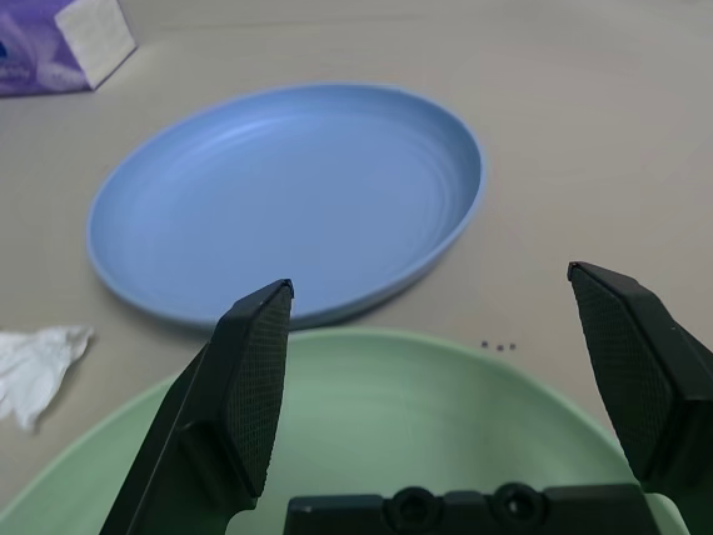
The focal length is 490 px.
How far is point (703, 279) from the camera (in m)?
0.213
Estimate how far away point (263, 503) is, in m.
0.156
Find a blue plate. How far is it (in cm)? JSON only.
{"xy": [338, 189], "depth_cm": 26.9}
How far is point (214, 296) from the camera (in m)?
0.220
